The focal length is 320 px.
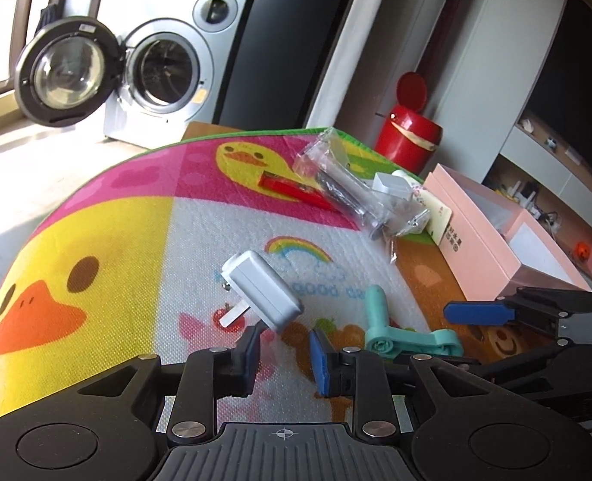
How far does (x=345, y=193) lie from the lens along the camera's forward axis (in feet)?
0.938

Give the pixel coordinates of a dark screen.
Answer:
(584, 85)

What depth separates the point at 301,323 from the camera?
0.621ft

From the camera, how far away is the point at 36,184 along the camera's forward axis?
97.9 centimetres

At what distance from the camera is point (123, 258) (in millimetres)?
185

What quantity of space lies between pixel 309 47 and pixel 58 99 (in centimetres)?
111.4

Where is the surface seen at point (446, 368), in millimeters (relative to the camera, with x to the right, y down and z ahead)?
(46, 38, 84)

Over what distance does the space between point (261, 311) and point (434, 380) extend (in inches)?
3.63

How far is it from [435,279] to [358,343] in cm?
13.7

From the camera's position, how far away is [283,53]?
108.8cm

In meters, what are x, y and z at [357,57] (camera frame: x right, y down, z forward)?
(0.233, -0.685, 1.056)

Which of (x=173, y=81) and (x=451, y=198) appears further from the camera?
(x=173, y=81)

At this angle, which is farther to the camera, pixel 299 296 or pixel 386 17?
pixel 386 17

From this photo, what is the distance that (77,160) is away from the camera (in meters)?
1.188

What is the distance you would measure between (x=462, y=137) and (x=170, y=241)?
1754mm

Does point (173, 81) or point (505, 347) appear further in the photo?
point (173, 81)

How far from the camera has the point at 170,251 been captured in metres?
0.199

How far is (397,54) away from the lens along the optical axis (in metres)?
1.219

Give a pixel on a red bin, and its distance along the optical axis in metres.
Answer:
[409,135], 1.193 metres
